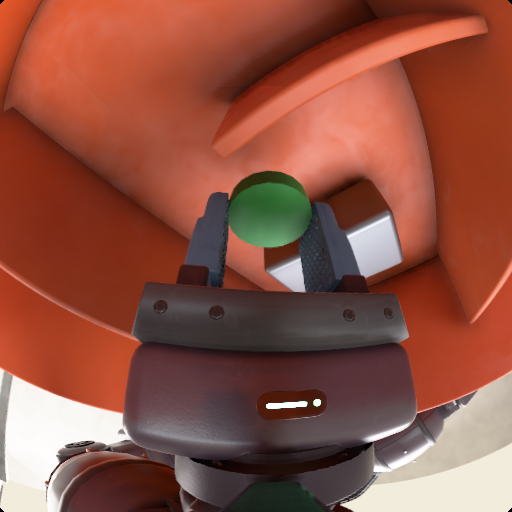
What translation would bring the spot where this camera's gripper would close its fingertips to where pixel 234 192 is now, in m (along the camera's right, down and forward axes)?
(-0.019, -0.014, -0.015)

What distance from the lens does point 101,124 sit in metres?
0.120

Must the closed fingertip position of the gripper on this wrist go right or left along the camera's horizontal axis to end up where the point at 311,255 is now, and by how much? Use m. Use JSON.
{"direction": "right", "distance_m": 0.023}

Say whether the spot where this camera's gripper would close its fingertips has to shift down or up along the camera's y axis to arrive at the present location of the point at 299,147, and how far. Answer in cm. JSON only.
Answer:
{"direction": "up", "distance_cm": 6.1}

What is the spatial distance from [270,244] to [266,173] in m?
0.046

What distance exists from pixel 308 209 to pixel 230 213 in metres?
0.043

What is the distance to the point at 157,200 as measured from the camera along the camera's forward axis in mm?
186

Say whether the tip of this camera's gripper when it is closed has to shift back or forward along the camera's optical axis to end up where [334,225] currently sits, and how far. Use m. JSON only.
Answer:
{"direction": "back", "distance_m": 0.025}

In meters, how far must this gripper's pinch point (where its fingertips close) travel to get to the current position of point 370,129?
0.111

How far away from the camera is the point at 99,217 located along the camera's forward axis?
14.5cm

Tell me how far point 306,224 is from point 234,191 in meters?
0.046

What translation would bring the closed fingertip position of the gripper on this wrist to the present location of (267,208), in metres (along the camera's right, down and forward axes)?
(-0.001, -0.005, -0.015)

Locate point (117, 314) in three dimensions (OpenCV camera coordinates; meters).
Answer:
(-0.101, 0.043, 0.131)

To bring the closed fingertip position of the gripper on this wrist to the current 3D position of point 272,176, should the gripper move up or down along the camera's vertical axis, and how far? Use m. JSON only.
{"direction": "up", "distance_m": 0.020}

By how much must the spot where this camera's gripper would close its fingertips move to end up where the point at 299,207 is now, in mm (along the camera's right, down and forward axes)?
(17, -5, -15)

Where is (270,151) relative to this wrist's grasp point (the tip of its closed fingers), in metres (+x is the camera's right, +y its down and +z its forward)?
(0.004, -0.059, 0.022)

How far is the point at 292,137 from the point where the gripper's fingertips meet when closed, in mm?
70

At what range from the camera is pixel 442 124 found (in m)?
0.088

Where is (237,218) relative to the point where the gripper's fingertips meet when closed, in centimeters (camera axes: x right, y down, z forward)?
(-1.7, 0.0, -0.9)

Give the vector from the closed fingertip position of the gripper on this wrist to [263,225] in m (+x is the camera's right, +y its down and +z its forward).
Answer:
(-0.003, 0.003, -0.005)
